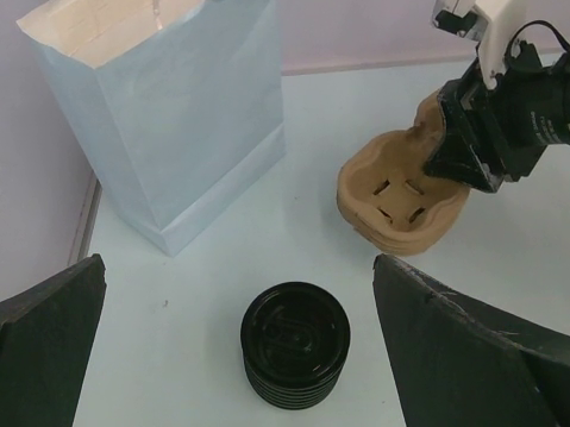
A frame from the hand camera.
Query: If I nudge the brown pulp cup carrier horizontally to increase its separation from the gripper, does it move left or right?
Result: right
Query: Which way, right or left, should you tell someone standing behind the camera and facing the same way to turn so the brown pulp cup carrier is straight ahead?
Result: right
